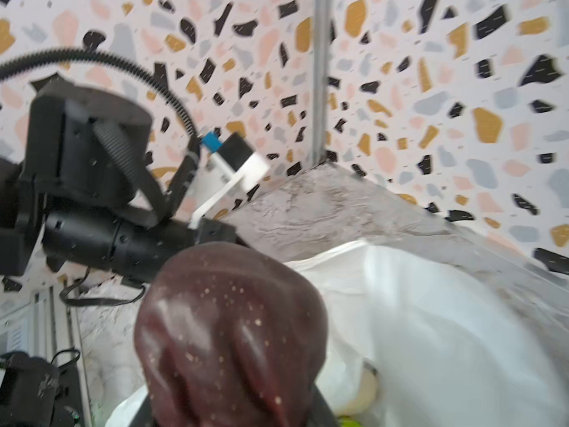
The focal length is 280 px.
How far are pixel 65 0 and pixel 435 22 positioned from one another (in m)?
0.611

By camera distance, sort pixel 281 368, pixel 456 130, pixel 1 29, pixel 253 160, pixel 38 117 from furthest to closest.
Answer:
pixel 456 130
pixel 1 29
pixel 253 160
pixel 38 117
pixel 281 368

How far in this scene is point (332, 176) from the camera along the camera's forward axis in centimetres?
80.2

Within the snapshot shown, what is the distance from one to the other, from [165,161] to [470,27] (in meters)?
0.586

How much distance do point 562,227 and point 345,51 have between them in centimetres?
50.0

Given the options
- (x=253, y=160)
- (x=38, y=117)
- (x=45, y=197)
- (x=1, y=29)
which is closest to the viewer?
(x=38, y=117)

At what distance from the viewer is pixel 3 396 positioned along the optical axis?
254mm

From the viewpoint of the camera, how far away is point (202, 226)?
19.9 centimetres

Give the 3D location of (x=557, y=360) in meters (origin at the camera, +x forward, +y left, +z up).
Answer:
(0.447, -0.355, -0.184)

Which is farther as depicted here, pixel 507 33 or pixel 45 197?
pixel 507 33

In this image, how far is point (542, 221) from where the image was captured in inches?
21.99

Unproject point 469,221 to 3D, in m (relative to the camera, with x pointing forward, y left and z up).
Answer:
(0.649, -0.364, -0.017)

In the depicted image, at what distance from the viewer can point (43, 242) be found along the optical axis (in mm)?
172

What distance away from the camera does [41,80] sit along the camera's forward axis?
40.4 cm

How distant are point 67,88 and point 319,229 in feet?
1.798

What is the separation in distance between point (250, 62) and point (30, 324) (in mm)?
688

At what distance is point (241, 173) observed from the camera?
0.812 feet

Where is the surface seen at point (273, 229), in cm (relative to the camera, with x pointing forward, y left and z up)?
(65.3, 3.0, -3.5)

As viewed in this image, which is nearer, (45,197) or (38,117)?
(38,117)

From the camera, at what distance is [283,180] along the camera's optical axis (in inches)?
34.18

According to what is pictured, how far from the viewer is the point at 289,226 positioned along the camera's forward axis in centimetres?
65.8

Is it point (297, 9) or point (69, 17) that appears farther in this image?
point (297, 9)

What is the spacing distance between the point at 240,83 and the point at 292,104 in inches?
6.61
